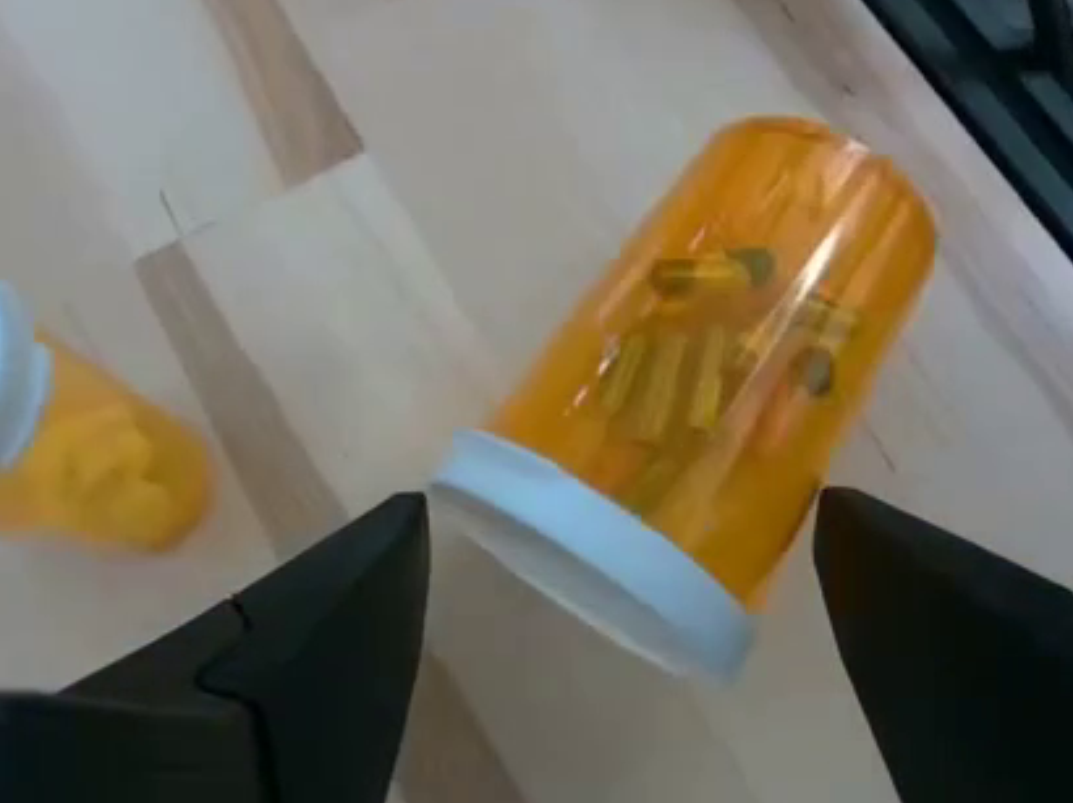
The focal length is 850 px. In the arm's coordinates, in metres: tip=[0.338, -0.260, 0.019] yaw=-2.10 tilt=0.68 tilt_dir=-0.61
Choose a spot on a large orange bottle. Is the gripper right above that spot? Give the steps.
Large orange bottle: pixel (707, 398)
Spot straight below the gripper: (623, 530)
Error right in the image: about 0.009 m
Error up in the image: about 0.013 m
Image right, in the arm's axes = (cos(yaw), sin(yaw)) = (cos(-2.10), sin(-2.10)) = (-0.505, -0.863)
Image up, in the arm's axes = (-sin(yaw), cos(yaw)) = (0.863, -0.505)
Move = error right * image right + error up * image up = 0.009 * (-0.505, -0.863) + 0.013 * (0.863, -0.505) = (0.007, -0.014) m
New position = tip + move = (0.338, -0.260) + (0.007, -0.014) = (0.345, -0.274) m
Length of the move = sqrt(0.007^2 + (-0.014)^2) = 0.016 m
Lined up (within 0.02 m)? 0.016 < 0.02, so yes
